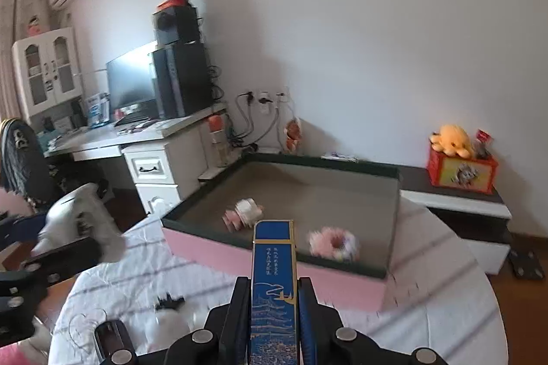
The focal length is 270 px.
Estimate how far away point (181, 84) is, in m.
1.085
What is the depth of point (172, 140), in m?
1.064
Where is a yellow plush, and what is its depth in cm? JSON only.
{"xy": [452, 140], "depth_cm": 91.2}
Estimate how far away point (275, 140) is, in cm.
142.9
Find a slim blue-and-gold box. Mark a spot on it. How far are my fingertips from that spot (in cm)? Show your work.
Where the fingertips would meet: pixel (273, 293), depth ~ 12.9 cm
Slim blue-and-gold box: pixel (274, 304), depth ~ 10.3 cm
Ahead = object depth - fingertip depth = 10.3 - 12.9 = -2.6 cm
Right of the fingertips ~ 0.0 cm
Down from the fingertips ~ -0.3 cm
Straight-line distance = sqrt(ahead**2 + right**2 + down**2) = sqrt((-2.6)**2 + 0.0**2 + (-0.3)**2) = 2.6 cm
